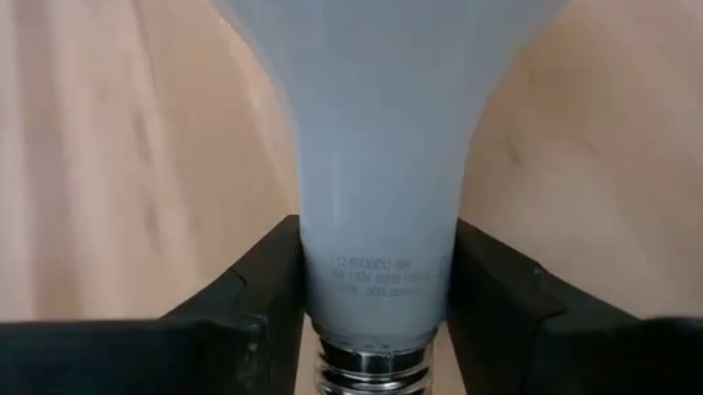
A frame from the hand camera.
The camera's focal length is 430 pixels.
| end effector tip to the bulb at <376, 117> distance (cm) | 4.8 |
